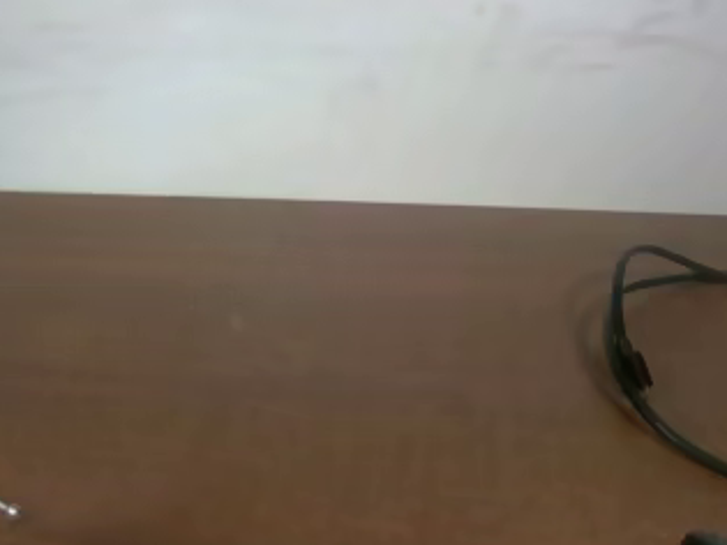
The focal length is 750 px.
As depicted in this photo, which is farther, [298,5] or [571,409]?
[298,5]

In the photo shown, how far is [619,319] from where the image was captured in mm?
448

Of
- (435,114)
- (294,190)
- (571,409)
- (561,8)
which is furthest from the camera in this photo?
(294,190)

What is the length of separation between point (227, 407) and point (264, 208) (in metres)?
0.265

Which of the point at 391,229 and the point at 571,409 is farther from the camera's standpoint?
the point at 391,229

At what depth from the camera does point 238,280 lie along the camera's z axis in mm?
516

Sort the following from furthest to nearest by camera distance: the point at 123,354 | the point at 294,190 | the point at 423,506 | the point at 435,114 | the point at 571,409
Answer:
the point at 294,190 → the point at 435,114 → the point at 123,354 → the point at 571,409 → the point at 423,506

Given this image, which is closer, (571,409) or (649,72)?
(571,409)

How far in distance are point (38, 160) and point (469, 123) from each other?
1.236 feet

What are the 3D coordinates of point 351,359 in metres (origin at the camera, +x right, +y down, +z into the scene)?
(-0.007, 0.050, 0.432)

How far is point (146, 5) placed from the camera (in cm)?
57.8

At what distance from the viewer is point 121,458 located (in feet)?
1.172

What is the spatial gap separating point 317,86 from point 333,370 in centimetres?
26.3

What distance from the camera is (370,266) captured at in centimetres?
53.4

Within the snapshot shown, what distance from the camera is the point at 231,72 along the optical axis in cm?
59.4

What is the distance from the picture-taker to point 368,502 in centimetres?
33.3

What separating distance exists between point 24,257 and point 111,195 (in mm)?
124

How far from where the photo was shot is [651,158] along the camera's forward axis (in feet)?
1.925

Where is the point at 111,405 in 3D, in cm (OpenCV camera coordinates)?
(-13.6, 7.2, 39.4)

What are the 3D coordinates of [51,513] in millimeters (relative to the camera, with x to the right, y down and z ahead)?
(-141, 109, 324)

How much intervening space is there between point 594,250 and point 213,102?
1.040ft

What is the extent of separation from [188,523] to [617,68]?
0.436 metres

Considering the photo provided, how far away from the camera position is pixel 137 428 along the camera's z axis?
0.377 meters
